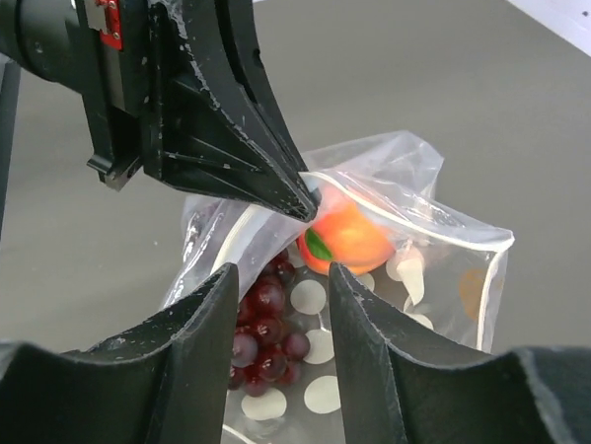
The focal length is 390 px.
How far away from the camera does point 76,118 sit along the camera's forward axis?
1.532 ft

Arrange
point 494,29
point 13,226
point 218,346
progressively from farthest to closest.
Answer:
point 494,29 → point 13,226 → point 218,346

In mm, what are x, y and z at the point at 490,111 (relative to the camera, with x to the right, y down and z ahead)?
(220, -124, 433)

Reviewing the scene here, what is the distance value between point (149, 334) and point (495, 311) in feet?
0.936

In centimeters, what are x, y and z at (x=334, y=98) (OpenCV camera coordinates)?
(4.7, -14.8, 46.3)

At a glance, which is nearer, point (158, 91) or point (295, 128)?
point (158, 91)

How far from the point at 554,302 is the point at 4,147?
1.937ft

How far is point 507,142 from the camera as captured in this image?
1.327 ft

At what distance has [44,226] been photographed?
0.374 meters

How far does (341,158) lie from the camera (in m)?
0.403

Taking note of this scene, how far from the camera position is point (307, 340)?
0.280 m

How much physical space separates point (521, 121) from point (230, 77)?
0.387 m

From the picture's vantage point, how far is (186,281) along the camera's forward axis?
0.238 meters

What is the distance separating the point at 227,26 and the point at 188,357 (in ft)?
0.417

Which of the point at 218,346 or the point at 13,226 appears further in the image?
the point at 13,226

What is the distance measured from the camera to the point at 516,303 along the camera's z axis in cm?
30.3

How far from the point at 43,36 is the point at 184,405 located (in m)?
0.151

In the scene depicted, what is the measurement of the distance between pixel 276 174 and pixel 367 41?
430mm

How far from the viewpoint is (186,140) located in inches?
7.05

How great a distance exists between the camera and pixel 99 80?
137 millimetres

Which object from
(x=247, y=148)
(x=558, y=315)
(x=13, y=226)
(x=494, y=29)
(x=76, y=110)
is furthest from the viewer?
(x=494, y=29)

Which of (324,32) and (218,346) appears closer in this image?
(218,346)

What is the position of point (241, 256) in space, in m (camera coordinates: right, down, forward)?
(-0.032, 0.020, 0.225)
